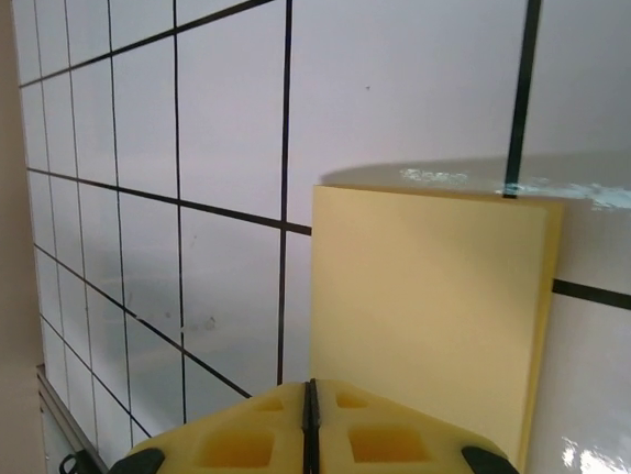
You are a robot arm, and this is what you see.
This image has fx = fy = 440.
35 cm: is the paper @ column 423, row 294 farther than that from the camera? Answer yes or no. no
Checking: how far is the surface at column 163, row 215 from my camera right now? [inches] 11.3
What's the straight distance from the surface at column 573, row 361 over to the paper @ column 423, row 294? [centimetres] 4.7
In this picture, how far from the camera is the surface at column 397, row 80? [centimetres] 15.0
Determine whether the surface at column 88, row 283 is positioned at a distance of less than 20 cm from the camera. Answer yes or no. no
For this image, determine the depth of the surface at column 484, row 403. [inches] 5.5
